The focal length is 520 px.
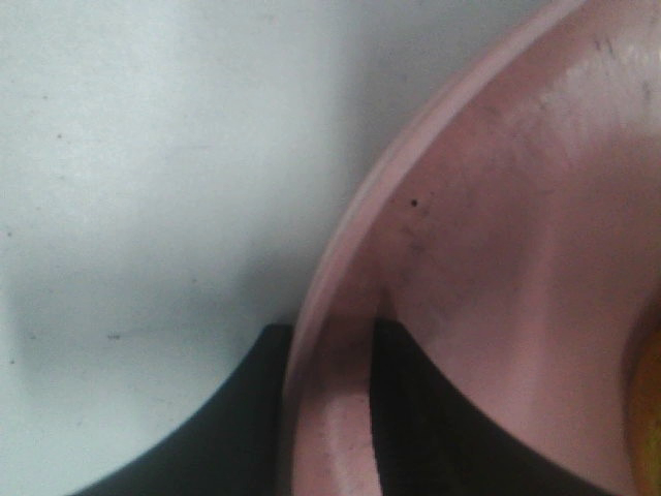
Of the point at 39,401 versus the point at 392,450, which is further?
the point at 39,401

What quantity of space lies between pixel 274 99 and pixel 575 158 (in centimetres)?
6.5

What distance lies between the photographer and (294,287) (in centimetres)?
12.0

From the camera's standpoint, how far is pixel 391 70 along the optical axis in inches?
4.33

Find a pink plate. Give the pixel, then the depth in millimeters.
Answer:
(485, 228), 112 millimeters

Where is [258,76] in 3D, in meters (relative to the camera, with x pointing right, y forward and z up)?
(-0.015, 0.106, 0.031)

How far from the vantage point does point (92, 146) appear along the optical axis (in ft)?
0.34

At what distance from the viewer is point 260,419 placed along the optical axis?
0.08 m

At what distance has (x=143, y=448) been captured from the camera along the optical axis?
12.7 cm

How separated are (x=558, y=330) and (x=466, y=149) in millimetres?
49

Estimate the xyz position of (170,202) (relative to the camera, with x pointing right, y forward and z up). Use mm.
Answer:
(-34, 110, 5)

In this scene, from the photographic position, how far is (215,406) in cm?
8.1

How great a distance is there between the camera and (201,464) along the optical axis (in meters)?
0.07

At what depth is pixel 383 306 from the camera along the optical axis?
0.11m

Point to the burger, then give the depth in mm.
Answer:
(651, 414), 119 mm

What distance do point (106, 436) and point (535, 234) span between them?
110 mm

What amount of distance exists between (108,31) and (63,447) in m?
0.10

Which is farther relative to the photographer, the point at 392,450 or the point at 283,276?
the point at 283,276
